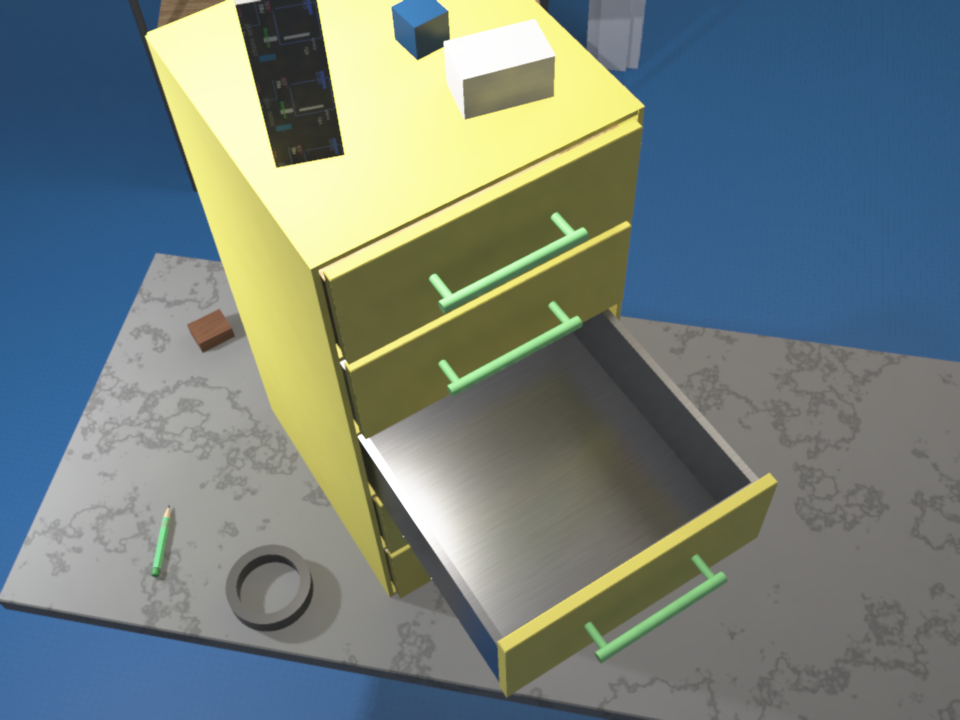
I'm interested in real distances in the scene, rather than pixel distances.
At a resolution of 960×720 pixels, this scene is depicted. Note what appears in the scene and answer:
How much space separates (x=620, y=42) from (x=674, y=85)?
167 mm

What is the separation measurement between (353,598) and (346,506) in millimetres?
125

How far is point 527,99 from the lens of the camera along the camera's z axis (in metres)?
0.957

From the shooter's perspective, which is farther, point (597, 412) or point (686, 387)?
point (686, 387)

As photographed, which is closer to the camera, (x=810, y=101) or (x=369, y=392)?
(x=369, y=392)

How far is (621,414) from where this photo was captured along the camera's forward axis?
1216 mm

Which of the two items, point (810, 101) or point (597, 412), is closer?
point (597, 412)

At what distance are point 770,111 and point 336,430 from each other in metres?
1.870

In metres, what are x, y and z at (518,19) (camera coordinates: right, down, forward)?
(0.034, -0.303, 1.022)

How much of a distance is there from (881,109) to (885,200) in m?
0.286

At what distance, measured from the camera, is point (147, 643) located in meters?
1.991

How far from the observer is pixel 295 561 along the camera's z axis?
1385mm

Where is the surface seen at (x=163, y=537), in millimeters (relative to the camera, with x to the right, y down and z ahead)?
(-392, 220, 1425)

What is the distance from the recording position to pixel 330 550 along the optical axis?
1418 millimetres

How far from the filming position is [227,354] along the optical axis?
1.591 meters

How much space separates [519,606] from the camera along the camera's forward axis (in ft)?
3.602

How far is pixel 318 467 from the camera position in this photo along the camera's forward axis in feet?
4.570

